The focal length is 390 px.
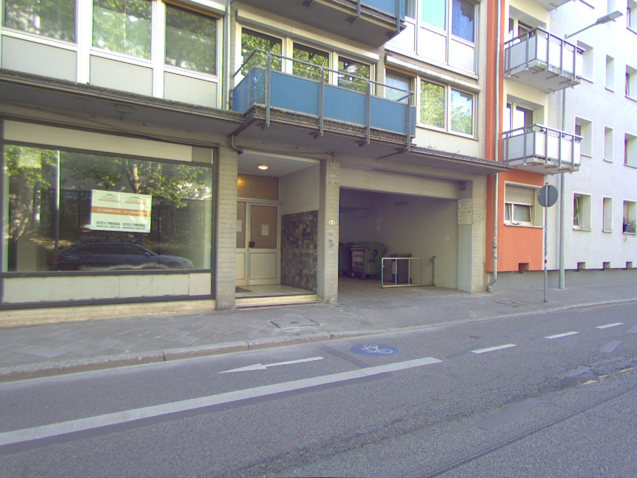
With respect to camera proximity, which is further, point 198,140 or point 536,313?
point 536,313

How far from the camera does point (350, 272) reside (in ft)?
52.9

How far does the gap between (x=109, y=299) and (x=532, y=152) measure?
1154 cm

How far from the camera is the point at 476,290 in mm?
11931

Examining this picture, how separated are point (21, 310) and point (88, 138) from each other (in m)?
3.04

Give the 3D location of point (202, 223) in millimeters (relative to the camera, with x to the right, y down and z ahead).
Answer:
(-2559, -332, 8708)

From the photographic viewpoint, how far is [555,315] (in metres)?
8.84

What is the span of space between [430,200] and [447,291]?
11.6 ft

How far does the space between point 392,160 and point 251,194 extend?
4.02 metres

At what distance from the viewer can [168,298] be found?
777 centimetres

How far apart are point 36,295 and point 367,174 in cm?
779

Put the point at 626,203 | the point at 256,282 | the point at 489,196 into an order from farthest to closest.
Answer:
1. the point at 626,203
2. the point at 489,196
3. the point at 256,282

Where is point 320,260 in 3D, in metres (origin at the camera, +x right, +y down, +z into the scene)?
(0.05, 0.51, 9.47)

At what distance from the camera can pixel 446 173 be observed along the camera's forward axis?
1152 cm

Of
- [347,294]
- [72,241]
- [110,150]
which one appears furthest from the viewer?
[72,241]

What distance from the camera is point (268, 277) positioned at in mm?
11418

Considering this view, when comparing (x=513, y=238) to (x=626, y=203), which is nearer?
(x=513, y=238)

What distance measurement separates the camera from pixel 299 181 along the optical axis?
10.5 m

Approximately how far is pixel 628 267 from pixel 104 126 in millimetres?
20703

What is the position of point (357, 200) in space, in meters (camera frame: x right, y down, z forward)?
(1.62, -1.51, 16.24)

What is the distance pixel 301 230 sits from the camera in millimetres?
10101

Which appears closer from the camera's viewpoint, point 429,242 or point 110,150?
point 110,150

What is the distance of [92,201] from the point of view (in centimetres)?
719
